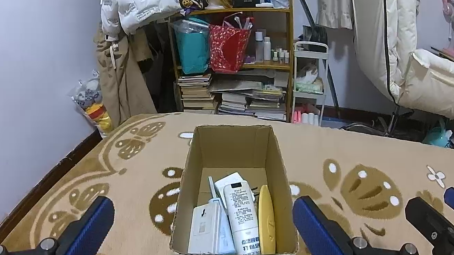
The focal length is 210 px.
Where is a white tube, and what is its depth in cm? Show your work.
Location: (243, 215)
Edge pixels: (229, 222), (257, 216)
Apparent size = sqrt((257 - 229)^2 + (222 - 216)^2) = 29 px
Actual size ≈ 4.1 cm
Distance = focal length * actual size / apparent size = 210 * 4.1 / 29 = 29.7 cm
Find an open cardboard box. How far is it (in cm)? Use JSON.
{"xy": [234, 149], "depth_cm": 42.4}
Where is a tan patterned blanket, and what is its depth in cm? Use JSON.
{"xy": [378, 160], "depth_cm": 40.9}
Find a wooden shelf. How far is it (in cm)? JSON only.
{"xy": [269, 65], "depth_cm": 111.5}
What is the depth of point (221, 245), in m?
0.284
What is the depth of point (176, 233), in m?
0.242
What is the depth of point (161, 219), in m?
0.357
